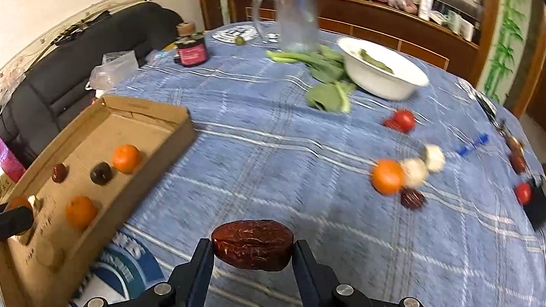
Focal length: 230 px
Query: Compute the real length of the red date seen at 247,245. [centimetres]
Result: I'd put the red date seen at 247,245 at 4.1cm.
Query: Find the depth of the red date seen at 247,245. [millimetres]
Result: Estimated at 114mm.
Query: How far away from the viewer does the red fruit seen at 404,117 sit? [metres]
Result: The camera is 0.235m from the red fruit seen at 404,117.
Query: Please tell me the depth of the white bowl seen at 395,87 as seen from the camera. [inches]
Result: That's 10.0in.
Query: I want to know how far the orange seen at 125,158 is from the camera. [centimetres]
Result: The camera is 22.2cm from the orange seen at 125,158.
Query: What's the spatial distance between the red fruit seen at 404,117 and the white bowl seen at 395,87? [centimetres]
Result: Best guess: 5.4cm.
